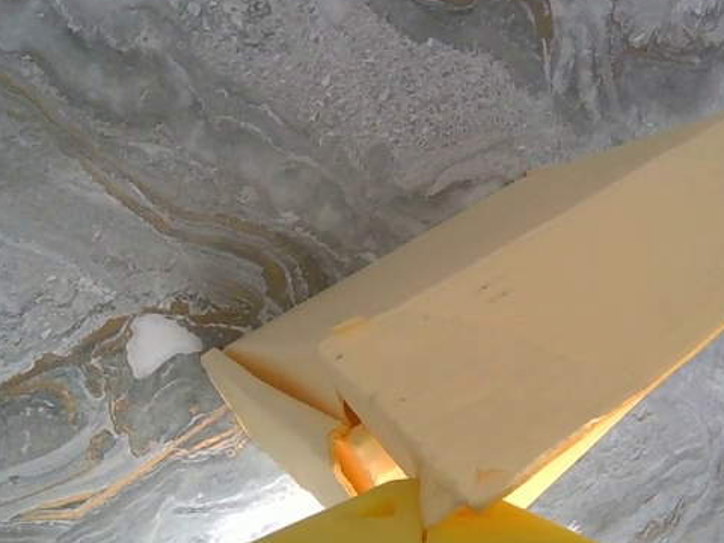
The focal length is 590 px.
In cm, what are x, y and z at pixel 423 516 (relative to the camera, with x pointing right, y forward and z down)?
(0.8, 7.5, 3.2)

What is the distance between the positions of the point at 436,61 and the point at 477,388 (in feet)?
0.548

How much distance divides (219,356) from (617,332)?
0.395 ft

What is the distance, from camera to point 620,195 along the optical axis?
0.429 ft

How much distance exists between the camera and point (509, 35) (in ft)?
0.793

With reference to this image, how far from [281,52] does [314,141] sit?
0.030 m

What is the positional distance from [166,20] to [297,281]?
3.50 inches

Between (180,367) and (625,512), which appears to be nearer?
(180,367)

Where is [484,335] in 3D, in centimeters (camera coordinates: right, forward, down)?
(2.1, 10.1, 1.1)

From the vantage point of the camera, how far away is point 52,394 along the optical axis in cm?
17.3

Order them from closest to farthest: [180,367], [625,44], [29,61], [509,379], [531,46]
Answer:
[509,379], [29,61], [180,367], [531,46], [625,44]

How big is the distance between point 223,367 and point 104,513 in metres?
0.059

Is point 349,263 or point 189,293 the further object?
point 349,263

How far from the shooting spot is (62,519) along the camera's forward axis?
17.5 cm

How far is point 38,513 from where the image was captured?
0.566 feet

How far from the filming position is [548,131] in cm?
25.4

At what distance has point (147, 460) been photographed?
0.607 ft

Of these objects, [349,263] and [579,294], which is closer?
[579,294]

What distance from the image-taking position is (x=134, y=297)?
0.598ft

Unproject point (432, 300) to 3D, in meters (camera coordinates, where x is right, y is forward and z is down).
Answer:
(0.013, 0.109, 0.005)

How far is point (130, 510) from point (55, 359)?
5.2cm

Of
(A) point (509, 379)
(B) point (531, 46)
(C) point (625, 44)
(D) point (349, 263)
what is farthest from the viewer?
(C) point (625, 44)

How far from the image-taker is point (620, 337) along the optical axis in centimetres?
10.0
